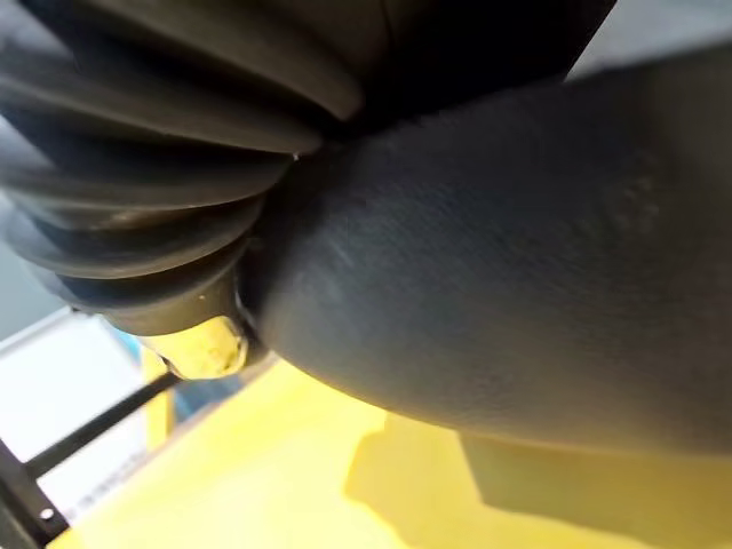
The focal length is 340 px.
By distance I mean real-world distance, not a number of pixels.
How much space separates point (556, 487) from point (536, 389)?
0.061m

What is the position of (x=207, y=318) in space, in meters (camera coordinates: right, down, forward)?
(-0.033, 0.007, 0.076)

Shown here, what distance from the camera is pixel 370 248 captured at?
2.38 inches

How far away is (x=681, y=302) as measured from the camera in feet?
0.154

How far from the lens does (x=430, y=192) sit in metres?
0.053

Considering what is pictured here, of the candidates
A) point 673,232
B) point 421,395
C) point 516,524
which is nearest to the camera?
point 673,232

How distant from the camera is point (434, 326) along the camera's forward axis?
62mm

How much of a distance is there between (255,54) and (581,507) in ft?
0.407

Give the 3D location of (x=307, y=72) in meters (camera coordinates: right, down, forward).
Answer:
(-0.007, -0.029, 0.047)

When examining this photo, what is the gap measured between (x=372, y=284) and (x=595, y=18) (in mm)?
64

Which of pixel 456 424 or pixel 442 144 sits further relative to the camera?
pixel 456 424

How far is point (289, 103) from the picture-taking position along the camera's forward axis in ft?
0.171

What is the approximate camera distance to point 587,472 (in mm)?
98

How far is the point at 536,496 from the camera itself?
0.328ft

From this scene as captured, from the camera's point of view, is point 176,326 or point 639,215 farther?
point 176,326

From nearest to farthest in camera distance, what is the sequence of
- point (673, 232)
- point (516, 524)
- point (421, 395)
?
point (673, 232), point (421, 395), point (516, 524)

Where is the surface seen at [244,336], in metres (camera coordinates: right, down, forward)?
(-0.028, 0.012, 0.085)

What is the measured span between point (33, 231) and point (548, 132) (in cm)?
7.3

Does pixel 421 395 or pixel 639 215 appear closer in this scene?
pixel 639 215

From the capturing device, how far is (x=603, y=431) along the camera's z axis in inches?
2.37

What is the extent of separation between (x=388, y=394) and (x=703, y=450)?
0.053 metres

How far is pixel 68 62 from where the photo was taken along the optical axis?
1.29 inches

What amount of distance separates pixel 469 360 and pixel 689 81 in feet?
0.154
